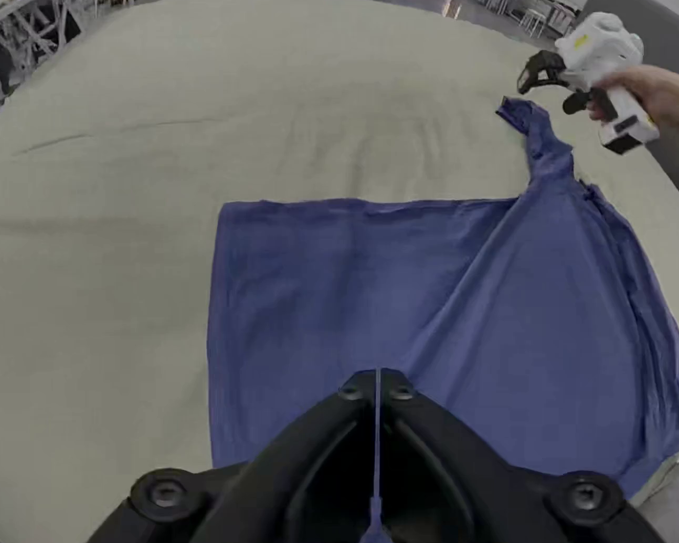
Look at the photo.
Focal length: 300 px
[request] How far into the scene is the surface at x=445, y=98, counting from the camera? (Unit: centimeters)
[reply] About 42.1 cm from the camera.
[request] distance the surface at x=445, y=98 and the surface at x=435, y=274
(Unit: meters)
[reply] approx 0.347 m
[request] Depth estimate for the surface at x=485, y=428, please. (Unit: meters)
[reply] That's 0.197 m.
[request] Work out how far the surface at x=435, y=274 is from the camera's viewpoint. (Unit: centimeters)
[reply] It's roughly 25.6 cm from the lens.
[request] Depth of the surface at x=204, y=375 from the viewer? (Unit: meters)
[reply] 0.201 m.
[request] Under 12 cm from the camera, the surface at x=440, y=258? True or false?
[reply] False.
